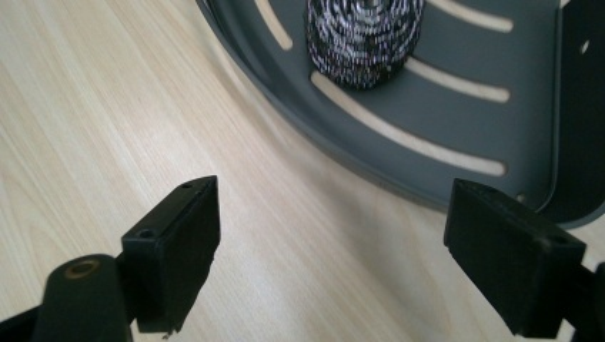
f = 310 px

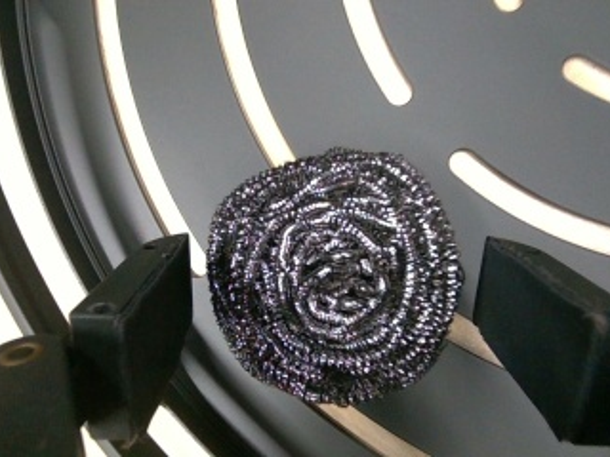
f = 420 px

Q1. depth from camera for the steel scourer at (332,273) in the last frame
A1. Around 0.10 m.

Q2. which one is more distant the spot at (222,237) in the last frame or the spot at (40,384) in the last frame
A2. The spot at (222,237) in the last frame.

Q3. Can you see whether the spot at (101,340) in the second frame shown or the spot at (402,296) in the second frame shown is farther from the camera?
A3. The spot at (402,296) in the second frame shown.

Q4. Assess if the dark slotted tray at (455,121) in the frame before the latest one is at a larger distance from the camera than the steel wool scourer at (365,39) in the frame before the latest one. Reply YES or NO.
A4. YES.

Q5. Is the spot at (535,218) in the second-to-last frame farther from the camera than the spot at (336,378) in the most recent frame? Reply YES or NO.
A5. NO.

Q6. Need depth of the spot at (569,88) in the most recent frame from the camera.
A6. Around 0.12 m.

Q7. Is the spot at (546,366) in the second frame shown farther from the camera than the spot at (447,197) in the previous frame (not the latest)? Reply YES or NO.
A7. NO.

